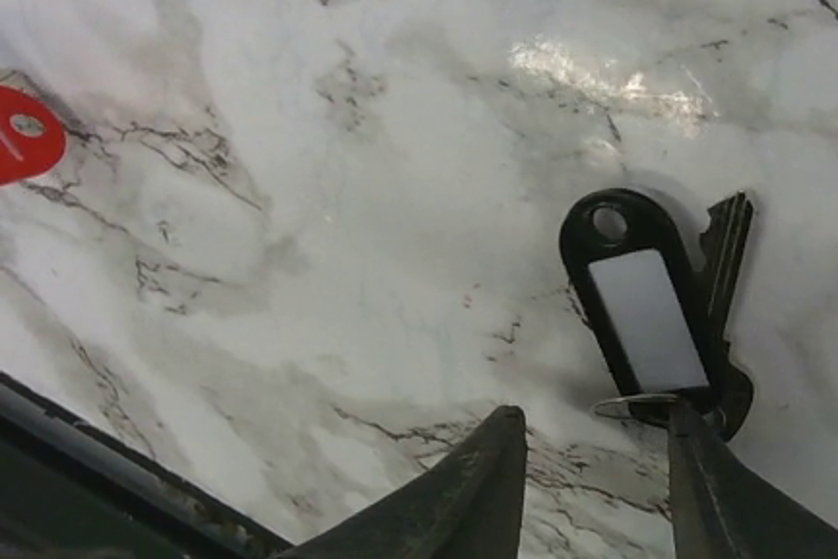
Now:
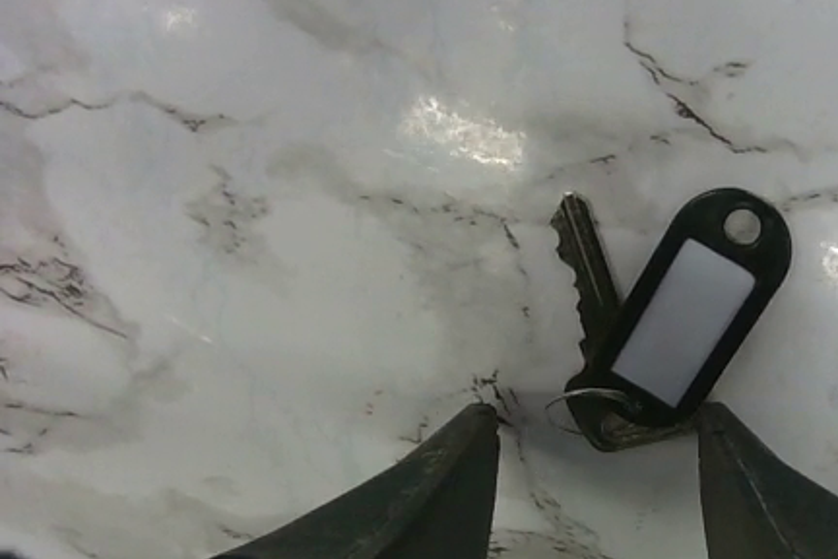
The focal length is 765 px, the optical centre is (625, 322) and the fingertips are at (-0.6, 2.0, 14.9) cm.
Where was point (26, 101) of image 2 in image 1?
out of view
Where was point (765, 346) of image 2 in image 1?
out of view
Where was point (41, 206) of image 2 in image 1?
[197, 77]
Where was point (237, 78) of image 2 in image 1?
out of view
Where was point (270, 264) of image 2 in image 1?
[385, 145]
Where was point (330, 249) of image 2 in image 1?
[439, 132]
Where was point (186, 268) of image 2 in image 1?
[313, 144]
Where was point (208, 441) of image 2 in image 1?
[325, 319]
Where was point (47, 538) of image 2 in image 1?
[193, 396]
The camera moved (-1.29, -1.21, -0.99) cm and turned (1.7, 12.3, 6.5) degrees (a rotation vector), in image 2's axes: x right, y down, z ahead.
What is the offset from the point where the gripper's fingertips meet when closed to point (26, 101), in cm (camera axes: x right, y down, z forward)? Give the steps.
Same point in image 1: out of view, so can't triangulate
Depth by eye ≈ 13.6 cm
Right of the camera ≈ -10.8 cm
Down from the camera ≈ -4.0 cm
From the fingertips = (right, down, depth) − fingertips = (-10.8, -4.0, 13.6) − (-0.6, 2.0, 14.9) = (-10.2, -6.0, -1.3) cm
Between the fingers? no
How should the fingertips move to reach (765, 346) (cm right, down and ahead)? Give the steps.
Same point in image 1: out of view, so can't triangulate
Depth by eye ≈ 14.3 cm
Right of the camera = (x − centre x) × depth / focal length = (765 − 625) × 14.3 / 765 = 2.6 cm
Down from the camera = (y − centre y) × depth / focal length = (346 − 322) × 14.3 / 765 = 0.4 cm
From the fingertips = (right, down, depth) − fingertips = (2.6, 0.4, 14.3) − (-0.6, 2.0, 14.9) = (3.2, -1.6, -0.6) cm
Between the fingers? maybe
